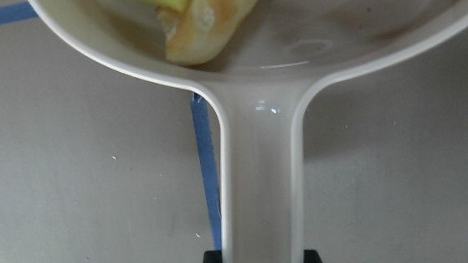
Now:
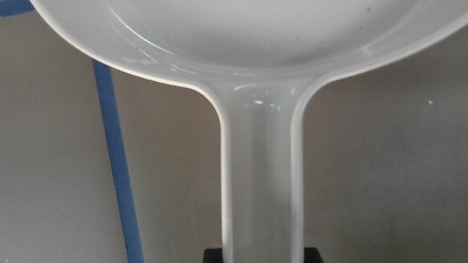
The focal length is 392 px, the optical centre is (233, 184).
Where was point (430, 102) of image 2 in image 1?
[114, 157]
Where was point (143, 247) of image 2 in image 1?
out of view
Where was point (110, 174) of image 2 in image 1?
out of view
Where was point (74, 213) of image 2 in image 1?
out of view
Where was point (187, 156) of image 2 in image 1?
out of view
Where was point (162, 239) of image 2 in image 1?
out of view
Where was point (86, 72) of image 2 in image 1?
out of view
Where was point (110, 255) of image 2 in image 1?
out of view
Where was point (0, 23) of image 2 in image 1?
out of view
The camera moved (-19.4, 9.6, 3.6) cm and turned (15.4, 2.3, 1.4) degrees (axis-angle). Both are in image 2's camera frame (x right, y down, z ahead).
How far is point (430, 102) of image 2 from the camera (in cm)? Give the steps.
Match in image 1: (114, 157)
Lens distortion: small
Without the rotation = (114, 157) rotated by (-15.4, -2.3, -1.4) degrees = (95, 267)
Shift in x = 95 - 430 = -335 px
Pixels from centre = 95 - 233 = -138 px
Depth = (focal length · move right - pixels from centre · move ahead) / shift = (392 · (-19.4) - (-138) · 3.6) / (-335) = (-7604.8 - (-496.8)) / (-335) = -7108 / (-335) = 21.2 cm
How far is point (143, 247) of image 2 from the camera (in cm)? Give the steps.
Match in image 1: out of view, so can't triangulate
Depth ≈ 23.1 cm
